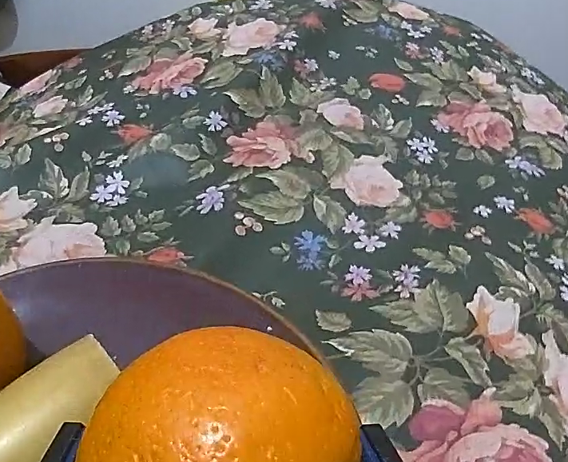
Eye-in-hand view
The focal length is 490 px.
3D distance between the spot at pixel (48, 302) and the spot at pixel (388, 77): 309 mm
depth at the spot at pixel (510, 85): 394 mm
the spot at pixel (535, 350) depth value: 191 mm
range to the spot at pixel (388, 77): 380 mm
lens-to-spot at pixel (502, 363) distance: 183 mm
the spot at pixel (48, 302) z distance from camera: 175 mm
relative depth the spot at pixel (504, 348) wrt the spot at pixel (1, 356): 58 mm
